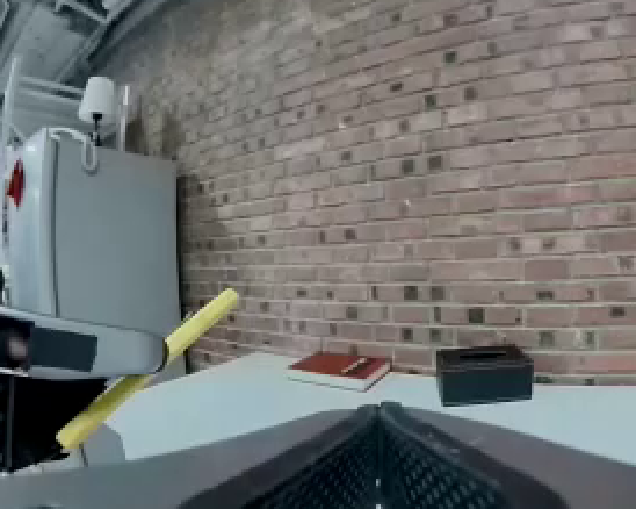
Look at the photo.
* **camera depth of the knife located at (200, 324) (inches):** 9.3
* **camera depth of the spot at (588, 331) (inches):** 25.7
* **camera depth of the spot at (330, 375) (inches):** 34.8
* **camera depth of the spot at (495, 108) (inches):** 29.6
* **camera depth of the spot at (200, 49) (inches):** 56.4
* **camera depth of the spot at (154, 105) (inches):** 65.3
